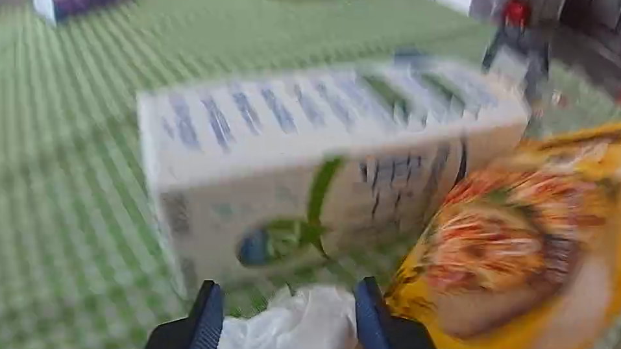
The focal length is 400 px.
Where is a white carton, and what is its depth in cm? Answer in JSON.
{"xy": [272, 170], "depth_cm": 16.3}
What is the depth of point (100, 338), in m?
0.17
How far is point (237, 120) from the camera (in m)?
0.18
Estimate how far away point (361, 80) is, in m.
0.22
